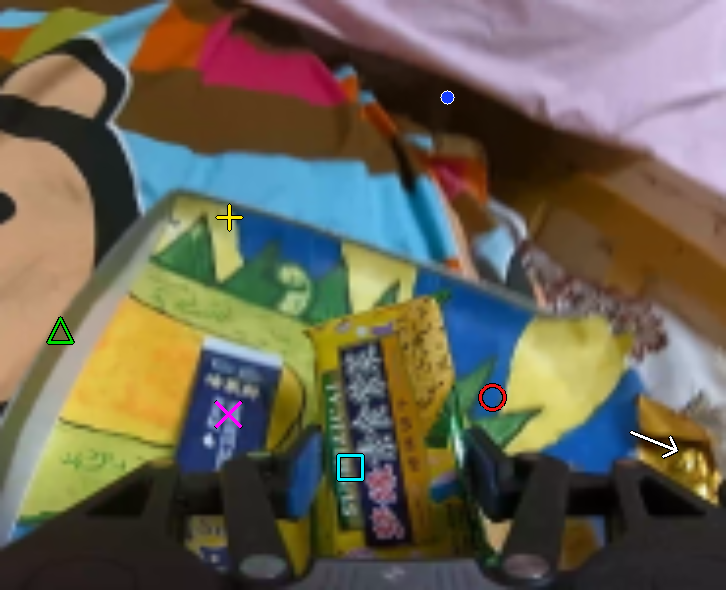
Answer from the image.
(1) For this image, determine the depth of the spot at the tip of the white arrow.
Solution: 15.5 centimeters
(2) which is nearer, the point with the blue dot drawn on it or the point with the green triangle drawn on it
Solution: the point with the green triangle drawn on it
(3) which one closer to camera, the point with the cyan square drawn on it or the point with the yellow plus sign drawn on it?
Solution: the point with the cyan square drawn on it
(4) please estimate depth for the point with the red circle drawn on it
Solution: 27.7 centimeters
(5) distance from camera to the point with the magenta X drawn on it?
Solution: 19.1 centimeters
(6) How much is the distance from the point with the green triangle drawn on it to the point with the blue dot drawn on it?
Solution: 55.5 centimeters
